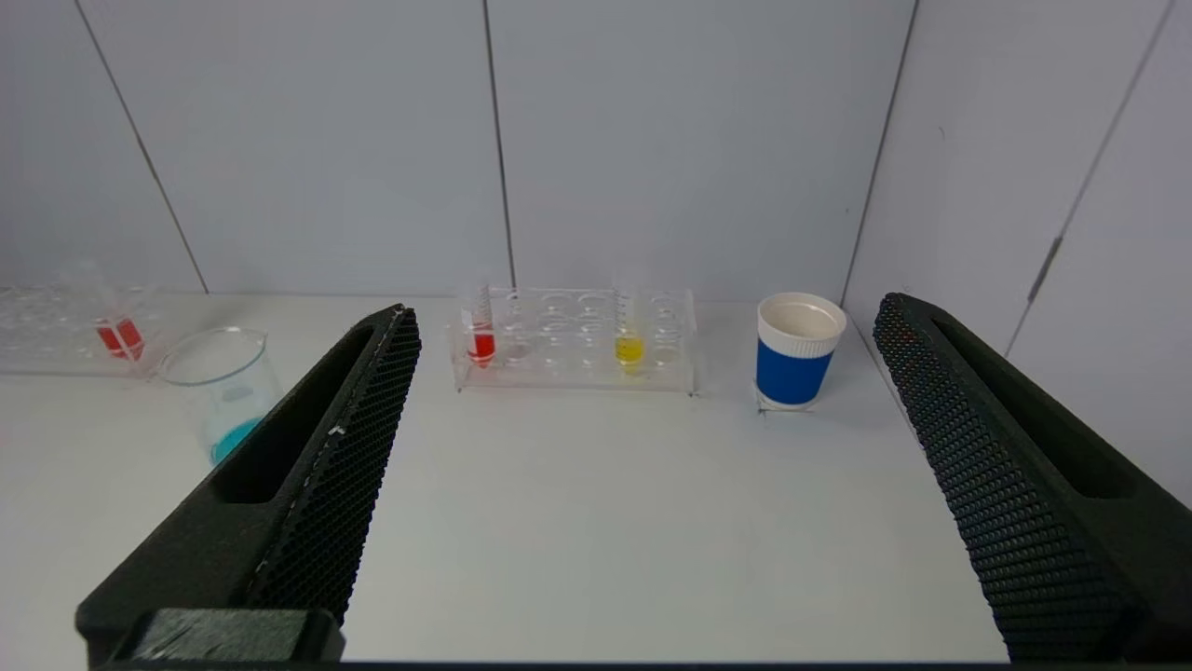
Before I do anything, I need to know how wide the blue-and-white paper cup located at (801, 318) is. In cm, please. 6.2 cm
